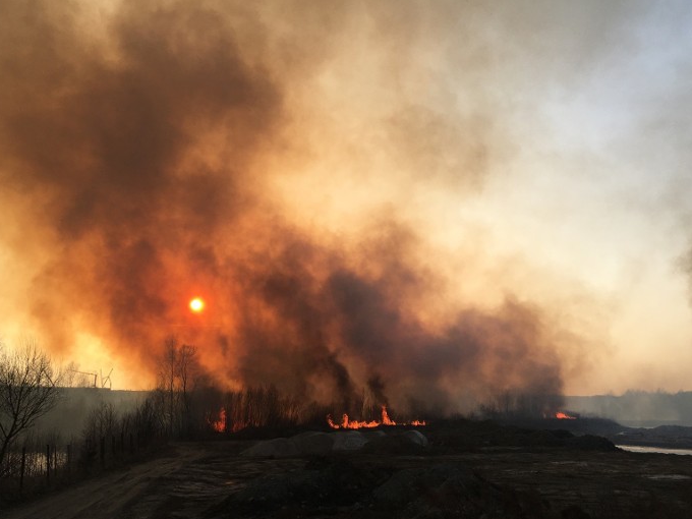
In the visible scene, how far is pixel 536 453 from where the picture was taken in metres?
56.6

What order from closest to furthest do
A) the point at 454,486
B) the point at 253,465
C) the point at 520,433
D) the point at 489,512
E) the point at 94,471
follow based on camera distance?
the point at 489,512, the point at 454,486, the point at 94,471, the point at 253,465, the point at 520,433

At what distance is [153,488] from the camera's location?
30300 mm

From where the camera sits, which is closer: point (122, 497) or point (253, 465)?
point (122, 497)

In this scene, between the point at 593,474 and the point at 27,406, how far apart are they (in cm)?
3717

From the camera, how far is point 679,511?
50.0ft

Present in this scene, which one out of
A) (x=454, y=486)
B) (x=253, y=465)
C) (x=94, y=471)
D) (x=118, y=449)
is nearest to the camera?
(x=454, y=486)

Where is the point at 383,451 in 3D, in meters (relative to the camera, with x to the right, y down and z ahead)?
(3.83, 19.82, 55.29)

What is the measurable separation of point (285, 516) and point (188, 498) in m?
8.51

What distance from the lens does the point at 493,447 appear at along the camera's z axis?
205ft

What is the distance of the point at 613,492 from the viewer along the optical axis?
88.2 ft

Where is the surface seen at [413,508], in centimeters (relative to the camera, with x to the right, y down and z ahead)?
(221, 816, 1756)

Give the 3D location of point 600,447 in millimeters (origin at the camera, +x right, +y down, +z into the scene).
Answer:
(30531, 22548, 64270)

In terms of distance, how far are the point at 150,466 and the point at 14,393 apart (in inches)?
477

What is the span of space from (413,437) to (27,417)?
4012 cm

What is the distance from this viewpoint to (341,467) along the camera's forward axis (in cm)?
2892

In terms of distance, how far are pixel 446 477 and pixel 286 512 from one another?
22.9 feet

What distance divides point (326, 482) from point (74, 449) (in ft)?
136

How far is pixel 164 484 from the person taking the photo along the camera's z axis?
105 ft

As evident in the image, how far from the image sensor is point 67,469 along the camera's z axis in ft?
119

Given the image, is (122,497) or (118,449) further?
(118,449)

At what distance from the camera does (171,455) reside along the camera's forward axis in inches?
2074

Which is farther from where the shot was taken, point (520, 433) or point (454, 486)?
point (520, 433)
